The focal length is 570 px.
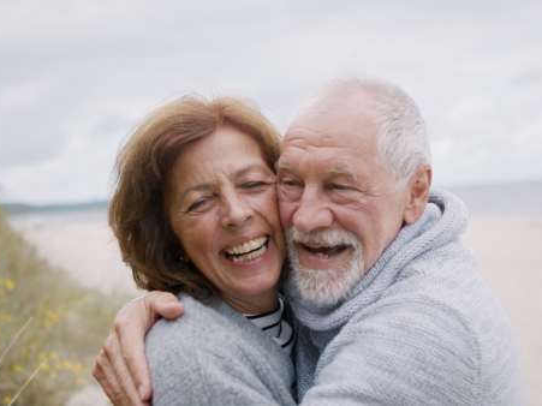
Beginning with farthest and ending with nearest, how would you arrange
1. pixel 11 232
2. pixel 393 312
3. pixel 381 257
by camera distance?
pixel 11 232 → pixel 381 257 → pixel 393 312

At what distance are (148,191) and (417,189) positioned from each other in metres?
1.19

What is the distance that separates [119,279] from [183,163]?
9.54 m

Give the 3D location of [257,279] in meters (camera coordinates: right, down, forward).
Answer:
(-0.06, 0.34, 2.49)

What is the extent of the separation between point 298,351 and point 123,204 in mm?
1018

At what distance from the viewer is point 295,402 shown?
2217 millimetres

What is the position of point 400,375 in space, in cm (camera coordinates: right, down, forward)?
(40, 54, 174)

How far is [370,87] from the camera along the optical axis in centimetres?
240

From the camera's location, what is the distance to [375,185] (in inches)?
93.4

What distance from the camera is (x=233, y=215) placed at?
7.83ft

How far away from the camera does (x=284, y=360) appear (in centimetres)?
230

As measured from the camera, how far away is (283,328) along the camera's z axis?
8.66 ft

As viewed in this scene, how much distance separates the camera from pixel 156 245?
2584 mm

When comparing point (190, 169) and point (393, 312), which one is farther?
point (190, 169)

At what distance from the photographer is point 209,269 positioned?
251cm

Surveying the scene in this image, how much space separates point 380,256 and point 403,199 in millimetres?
274

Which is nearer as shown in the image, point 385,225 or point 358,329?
point 358,329

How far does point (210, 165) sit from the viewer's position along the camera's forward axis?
2435mm

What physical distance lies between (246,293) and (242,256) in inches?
6.4

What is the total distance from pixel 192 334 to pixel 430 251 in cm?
97

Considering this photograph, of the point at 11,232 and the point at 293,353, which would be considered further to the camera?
the point at 11,232

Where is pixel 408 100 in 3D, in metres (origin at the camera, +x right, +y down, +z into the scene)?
(0.60, -0.45, 2.46)

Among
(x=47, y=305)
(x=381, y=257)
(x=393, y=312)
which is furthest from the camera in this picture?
(x=47, y=305)
